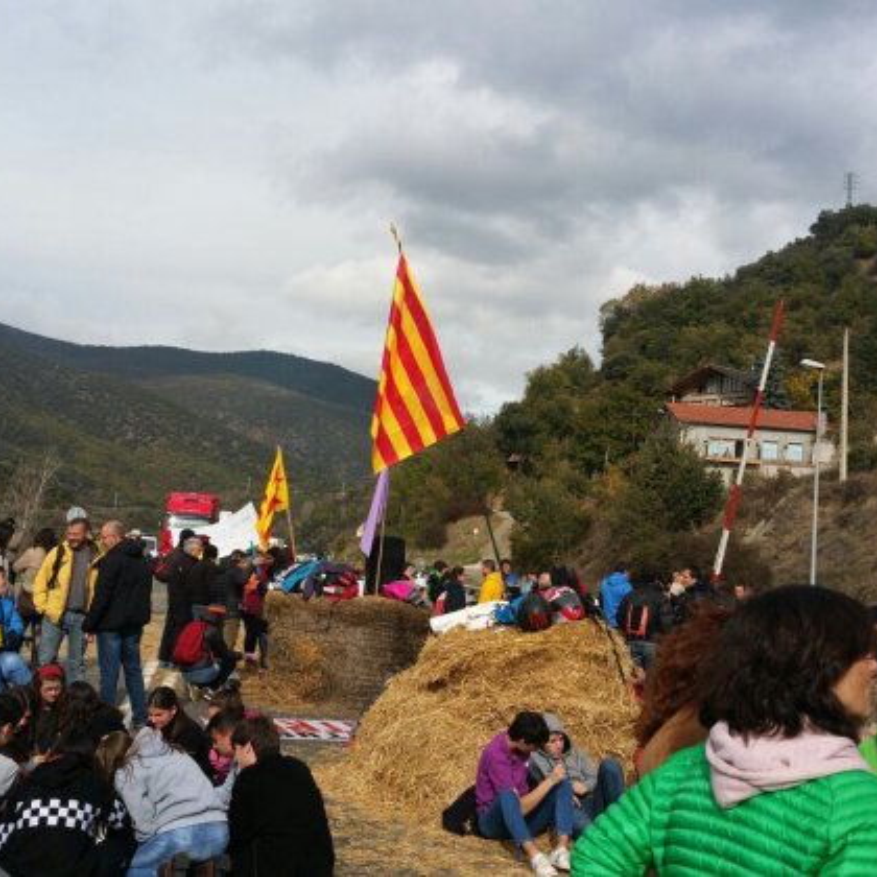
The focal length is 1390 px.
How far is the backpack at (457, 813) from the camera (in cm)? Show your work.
Endpoints: (473, 784), (473, 835)
Actual size: about 31.8 cm
Size in the image = 835 - 784 = 51 px
Distance from the camera = focal length * actual size / size in the image = 1390 * 31.8 / 51 = 866.7 cm
